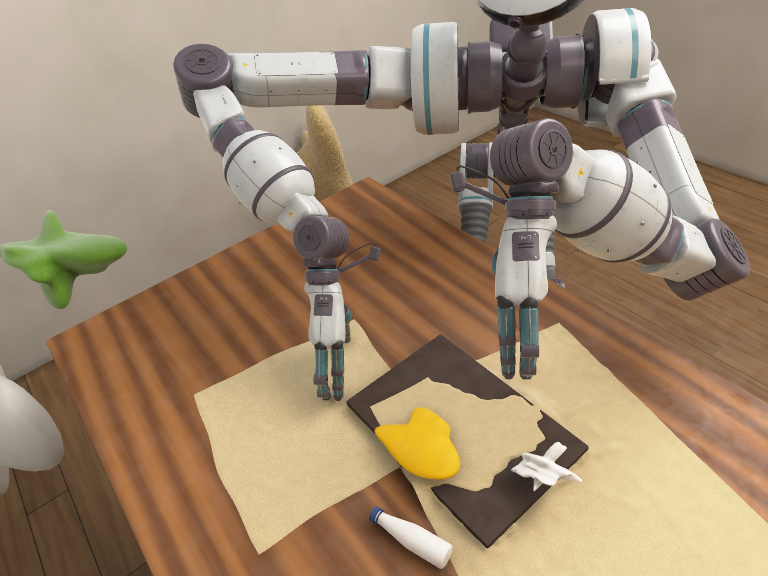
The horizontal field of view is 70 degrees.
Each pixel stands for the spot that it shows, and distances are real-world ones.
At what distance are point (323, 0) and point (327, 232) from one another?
1.683m

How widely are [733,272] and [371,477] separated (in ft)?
2.240

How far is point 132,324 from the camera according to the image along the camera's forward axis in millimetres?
1251

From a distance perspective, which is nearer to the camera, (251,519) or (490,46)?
(251,519)

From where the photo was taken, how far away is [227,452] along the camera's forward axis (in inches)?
38.26

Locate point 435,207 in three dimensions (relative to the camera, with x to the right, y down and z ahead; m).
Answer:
(0.262, -0.410, 2.775)

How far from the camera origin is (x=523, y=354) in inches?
27.61

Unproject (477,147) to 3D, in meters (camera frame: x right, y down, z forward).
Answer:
(0.284, -0.426, 1.651)

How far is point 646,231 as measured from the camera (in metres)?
0.760

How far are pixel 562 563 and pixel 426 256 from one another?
735 millimetres

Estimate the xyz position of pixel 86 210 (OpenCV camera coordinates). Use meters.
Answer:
(-1.118, -0.291, 2.047)

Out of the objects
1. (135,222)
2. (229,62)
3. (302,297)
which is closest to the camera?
(229,62)

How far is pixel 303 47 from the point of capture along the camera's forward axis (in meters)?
2.289

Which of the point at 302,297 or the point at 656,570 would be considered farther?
the point at 302,297

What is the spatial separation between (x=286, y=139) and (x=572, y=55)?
157.7cm

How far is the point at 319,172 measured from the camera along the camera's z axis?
231.6cm

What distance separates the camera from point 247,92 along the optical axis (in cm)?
114.4

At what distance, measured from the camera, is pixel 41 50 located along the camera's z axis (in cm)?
172.7

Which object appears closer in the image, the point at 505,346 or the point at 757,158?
the point at 505,346

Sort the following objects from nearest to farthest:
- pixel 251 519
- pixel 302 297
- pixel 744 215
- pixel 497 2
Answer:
pixel 251 519, pixel 497 2, pixel 302 297, pixel 744 215

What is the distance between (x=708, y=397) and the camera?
3.131 ft

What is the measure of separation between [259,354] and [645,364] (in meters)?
0.760

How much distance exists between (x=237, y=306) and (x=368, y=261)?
32.8 cm
